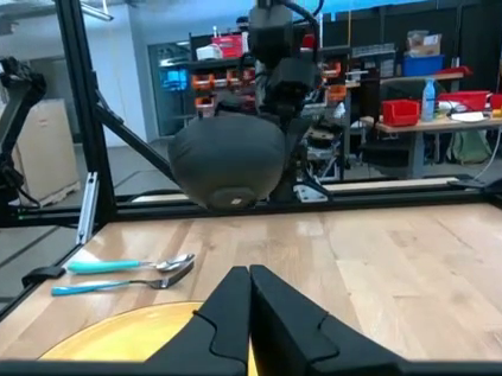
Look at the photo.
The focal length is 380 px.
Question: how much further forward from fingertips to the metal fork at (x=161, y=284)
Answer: That'd be 0.35 m.

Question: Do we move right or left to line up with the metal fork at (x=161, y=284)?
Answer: Left, I think.

